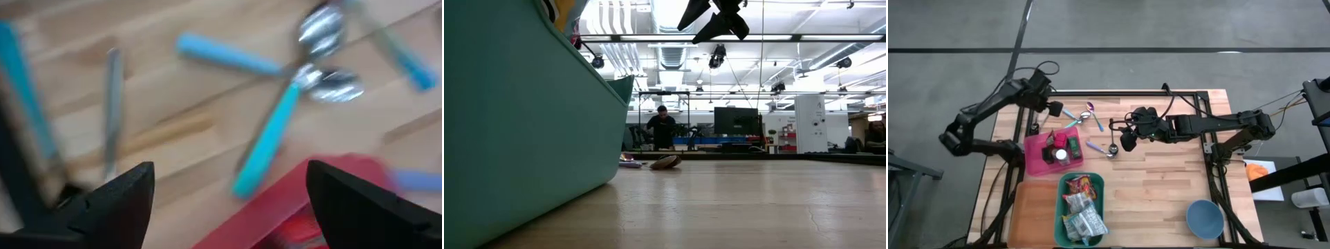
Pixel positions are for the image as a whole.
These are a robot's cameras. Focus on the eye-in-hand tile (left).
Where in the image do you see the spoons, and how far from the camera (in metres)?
[321,31], 0.249 metres

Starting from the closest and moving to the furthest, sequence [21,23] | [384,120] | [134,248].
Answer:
1. [134,248]
2. [21,23]
3. [384,120]

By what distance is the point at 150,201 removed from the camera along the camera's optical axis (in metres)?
0.099

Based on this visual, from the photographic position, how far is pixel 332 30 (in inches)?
10.04

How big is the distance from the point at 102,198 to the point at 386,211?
0.232ft

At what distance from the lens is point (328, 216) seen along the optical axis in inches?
3.67

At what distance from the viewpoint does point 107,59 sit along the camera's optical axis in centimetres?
22.6

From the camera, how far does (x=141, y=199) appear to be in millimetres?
88

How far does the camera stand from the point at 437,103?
0.942ft

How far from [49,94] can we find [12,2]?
0.250 ft

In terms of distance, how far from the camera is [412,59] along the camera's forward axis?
0.279 meters

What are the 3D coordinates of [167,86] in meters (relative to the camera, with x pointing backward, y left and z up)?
(-0.237, 0.046, 0.032)

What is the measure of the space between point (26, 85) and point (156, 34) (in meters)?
0.112

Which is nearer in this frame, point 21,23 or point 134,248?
point 134,248

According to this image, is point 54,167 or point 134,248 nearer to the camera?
point 134,248

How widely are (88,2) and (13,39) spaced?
66 millimetres

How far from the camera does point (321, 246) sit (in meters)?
0.187

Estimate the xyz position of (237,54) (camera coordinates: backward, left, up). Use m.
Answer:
(-0.238, -0.014, 0.059)
